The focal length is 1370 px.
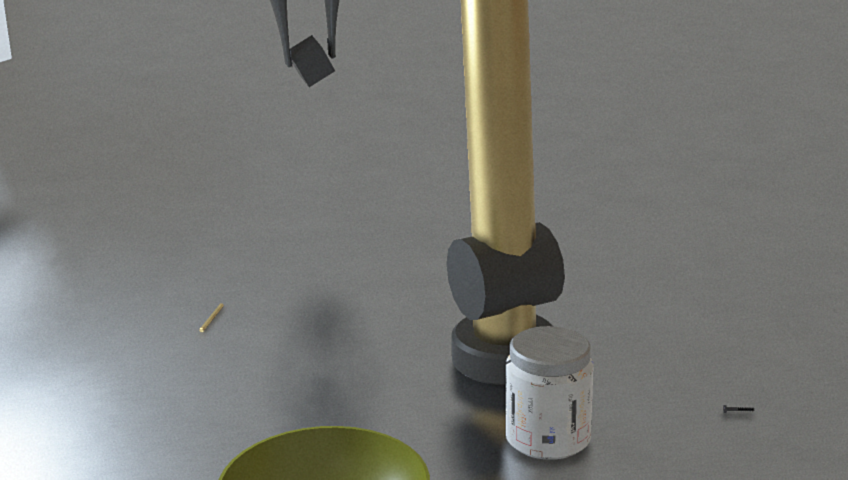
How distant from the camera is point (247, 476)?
1.169m

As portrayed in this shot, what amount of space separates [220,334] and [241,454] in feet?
1.052

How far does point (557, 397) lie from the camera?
120.6cm

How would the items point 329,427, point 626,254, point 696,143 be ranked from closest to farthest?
1. point 329,427
2. point 626,254
3. point 696,143

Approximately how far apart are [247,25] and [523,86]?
1461mm

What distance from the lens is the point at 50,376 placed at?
1.395 metres

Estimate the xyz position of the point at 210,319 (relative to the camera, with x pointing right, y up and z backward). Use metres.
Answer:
(-0.233, -0.087, -1.498)

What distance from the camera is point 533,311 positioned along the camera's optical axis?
53.95 inches

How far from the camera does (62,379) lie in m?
1.389

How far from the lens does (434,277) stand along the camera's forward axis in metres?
1.595

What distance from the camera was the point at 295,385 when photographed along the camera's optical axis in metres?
1.370

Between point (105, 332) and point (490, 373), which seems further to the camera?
point (105, 332)

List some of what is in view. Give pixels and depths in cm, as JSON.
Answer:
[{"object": "jar", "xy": [549, 392], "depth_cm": 120.4}]

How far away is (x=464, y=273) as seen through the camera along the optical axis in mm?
1348

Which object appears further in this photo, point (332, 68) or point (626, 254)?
point (332, 68)

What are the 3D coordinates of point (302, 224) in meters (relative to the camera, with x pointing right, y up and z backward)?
(-0.155, 0.020, -1.746)

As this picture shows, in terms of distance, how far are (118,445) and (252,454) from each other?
16.6cm

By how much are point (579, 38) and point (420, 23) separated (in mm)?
319
